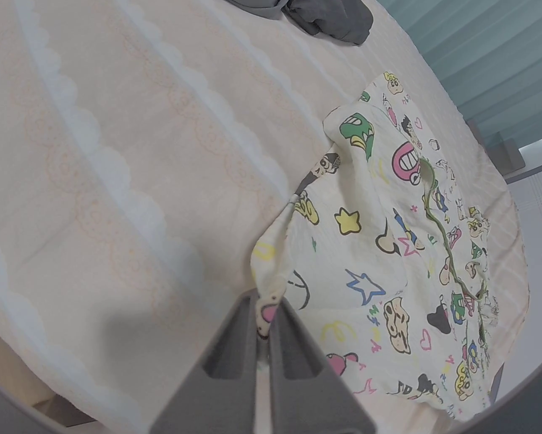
Prompt: What's the z-distance of the point at (245, 54) from the camera? Give it in centimetres.
Response: 15.3

Prompt: Distance of the point at (245, 54) relative to the point at (439, 148)? Give it in centimetres.
Response: 38.6

Prompt: distance camera the point at (111, 156)
Give it in centimetres.
Response: 9.2

